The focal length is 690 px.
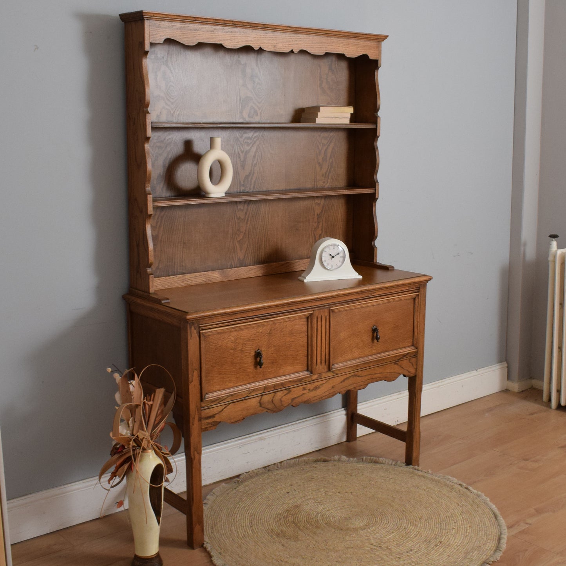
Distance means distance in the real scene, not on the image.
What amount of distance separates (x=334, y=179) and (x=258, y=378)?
1117mm

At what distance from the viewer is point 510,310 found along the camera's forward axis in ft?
13.6

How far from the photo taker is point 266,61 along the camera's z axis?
2.90 meters

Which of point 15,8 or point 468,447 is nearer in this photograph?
point 15,8

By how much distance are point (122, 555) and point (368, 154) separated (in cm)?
197

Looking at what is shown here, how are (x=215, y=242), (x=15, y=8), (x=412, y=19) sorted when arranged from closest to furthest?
(x=15, y=8) → (x=215, y=242) → (x=412, y=19)

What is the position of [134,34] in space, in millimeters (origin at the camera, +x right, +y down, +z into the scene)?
(-528, -880, 2459)

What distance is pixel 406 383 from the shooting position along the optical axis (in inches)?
147

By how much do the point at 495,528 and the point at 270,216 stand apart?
5.08 ft

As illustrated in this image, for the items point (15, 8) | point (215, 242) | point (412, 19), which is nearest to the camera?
point (15, 8)

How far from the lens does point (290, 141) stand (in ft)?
9.97

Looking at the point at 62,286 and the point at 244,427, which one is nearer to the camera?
the point at 62,286

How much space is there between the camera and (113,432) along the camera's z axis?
2.29 m

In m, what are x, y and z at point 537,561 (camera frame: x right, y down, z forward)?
(0.89, 0.97, 2.42)

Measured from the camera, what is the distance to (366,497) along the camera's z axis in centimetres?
284

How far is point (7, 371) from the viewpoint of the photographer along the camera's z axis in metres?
2.46

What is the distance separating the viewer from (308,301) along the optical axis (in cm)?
264

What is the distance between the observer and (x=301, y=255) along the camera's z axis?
3168 mm

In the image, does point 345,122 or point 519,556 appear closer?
point 519,556

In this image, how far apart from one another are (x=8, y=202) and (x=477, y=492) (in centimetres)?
216

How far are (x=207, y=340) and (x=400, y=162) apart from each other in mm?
1584

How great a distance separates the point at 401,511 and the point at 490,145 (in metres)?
2.15

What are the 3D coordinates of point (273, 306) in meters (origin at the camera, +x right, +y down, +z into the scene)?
(-0.03, 0.09, 2.55)
